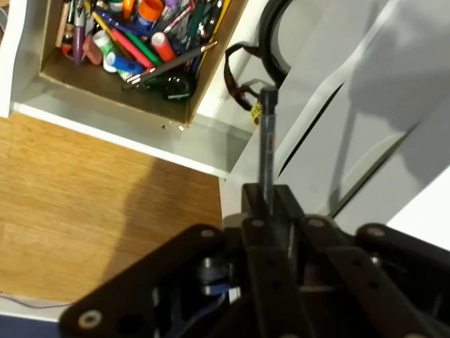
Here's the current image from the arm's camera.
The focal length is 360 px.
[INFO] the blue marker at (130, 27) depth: 45cm
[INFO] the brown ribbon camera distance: 54cm
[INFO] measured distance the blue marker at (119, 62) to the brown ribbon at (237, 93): 18cm
